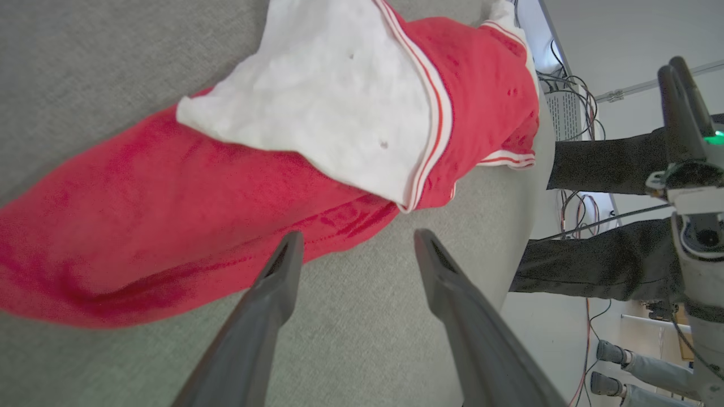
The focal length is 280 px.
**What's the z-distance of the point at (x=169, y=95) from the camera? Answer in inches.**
About 5.4 in.

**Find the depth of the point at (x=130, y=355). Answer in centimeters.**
Somewhere near 12.0 cm.

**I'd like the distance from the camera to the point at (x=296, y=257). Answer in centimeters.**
It's roughly 9.4 cm from the lens.

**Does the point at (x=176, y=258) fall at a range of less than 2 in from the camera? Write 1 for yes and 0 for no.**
0

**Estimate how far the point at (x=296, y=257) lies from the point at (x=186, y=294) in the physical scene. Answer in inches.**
About 2.8 in, straight-line.

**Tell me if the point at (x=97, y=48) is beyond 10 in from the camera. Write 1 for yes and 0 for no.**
0

